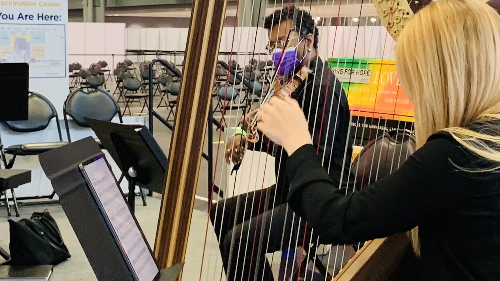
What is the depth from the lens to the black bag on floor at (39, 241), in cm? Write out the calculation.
Opposite edges: (10, 254), (70, 254)
True size parallel to the image plane ≈ 30.9 cm
Apparent size = 70 − 10 = 60 px
Focal length ≈ 950 px
Distance from the camera = focal length × true size / apparent size = 950 × 30.9 / 60 = 489.2 cm
